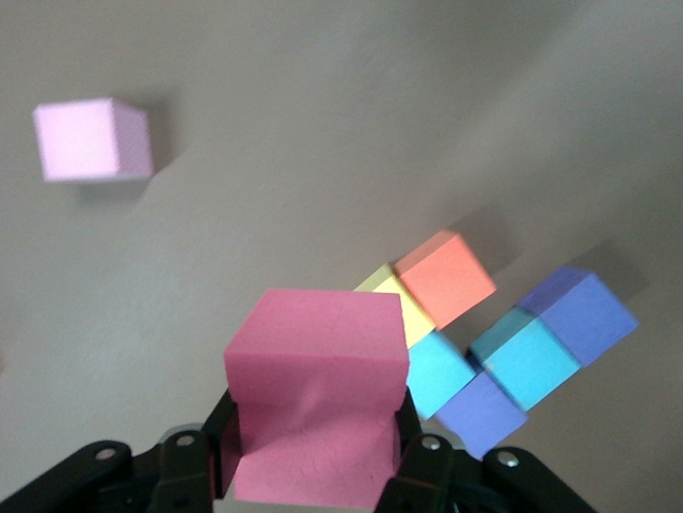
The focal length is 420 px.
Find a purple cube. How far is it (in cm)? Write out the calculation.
Position in the image: (482, 416)
Edges: (459, 392), (502, 438)
Apparent size = √((502 - 459)² + (438 - 392)²) = 63 px
Actual size ≈ 5.8 cm
Depth = focal length · actual size / apparent size = 420 · 5.8 / 63 = 38.7 cm
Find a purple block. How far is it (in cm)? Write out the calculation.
Position in the image: (91, 139)
Edges: (89, 99), (97, 181)
Apparent size = √((97 - 89)² + (181 - 99)²) = 82 px
Actual size ≈ 6.6 cm
Depth = focal length · actual size / apparent size = 420 · 6.6 / 82 = 33.8 cm
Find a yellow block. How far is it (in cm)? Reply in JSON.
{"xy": [418, 325], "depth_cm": 35.2}
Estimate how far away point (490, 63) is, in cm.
37.6
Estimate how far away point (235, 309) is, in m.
0.419
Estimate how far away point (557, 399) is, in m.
0.424
